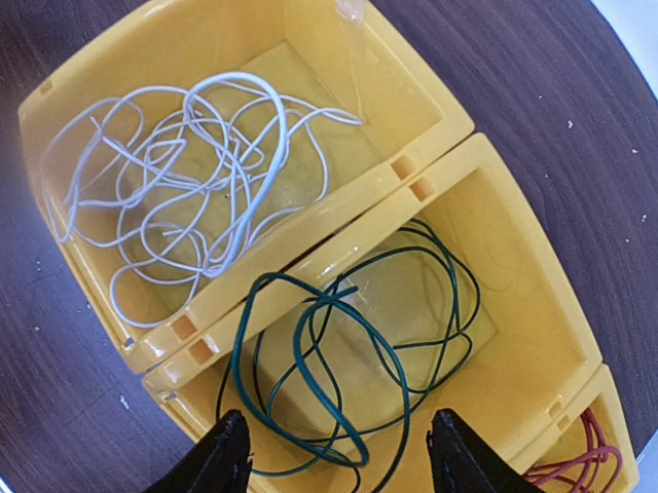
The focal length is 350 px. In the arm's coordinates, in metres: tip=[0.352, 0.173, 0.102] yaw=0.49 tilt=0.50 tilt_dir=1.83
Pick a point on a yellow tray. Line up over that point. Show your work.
Yellow tray: pixel (536, 356)
Going straight down, the gripper lands at: (319, 360)
Error right in the picture ≈ 0.102 m
Error up in the picture ≈ 0.001 m
Picture right, in the arm's axes = (cos(yaw), sin(yaw)) = (cos(0.49), sin(0.49)) = (0.882, 0.471)
Picture up, in the arm's axes = (-sin(yaw), cos(yaw)) = (-0.471, 0.882)
Move = error right × picture right + error up × picture up = 0.102 × (0.882, 0.471) + 0.001 × (-0.471, 0.882) = (0.089, 0.049) m
Target = tip + move = (0.352, 0.173) + (0.089, 0.049) = (0.441, 0.222) m
Distance to move = √(0.089² + 0.049²) = 0.102 m
Lined up already (within 0.02 m)? 0.102 ≥ 0.02, so no
